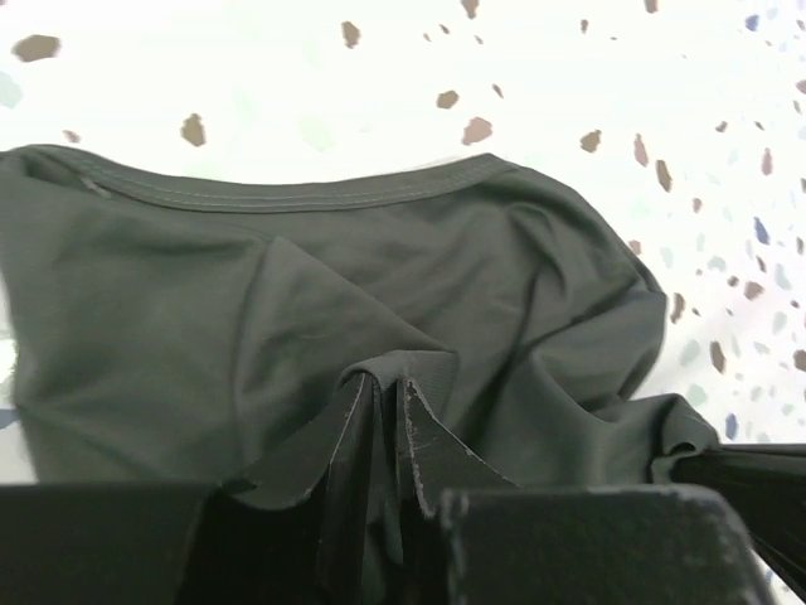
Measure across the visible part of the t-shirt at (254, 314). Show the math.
Real size ≈ 24.5 cm
Edge pixels: (10, 312), (664, 318)
Size in pixels = sqrt((664 - 10)^2 + (318 - 312)^2) = 654 px
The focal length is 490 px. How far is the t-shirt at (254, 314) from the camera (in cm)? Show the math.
Distance = focal length * real size / size in pixels = 490 * 24.5 / 654 = 18.4 cm
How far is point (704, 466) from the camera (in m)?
0.16
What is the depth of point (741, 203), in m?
0.33
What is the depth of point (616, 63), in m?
0.29
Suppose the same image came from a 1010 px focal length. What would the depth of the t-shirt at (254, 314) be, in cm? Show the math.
Distance = focal length * real size / size in pixels = 1010 * 24.5 / 654 = 37.8 cm
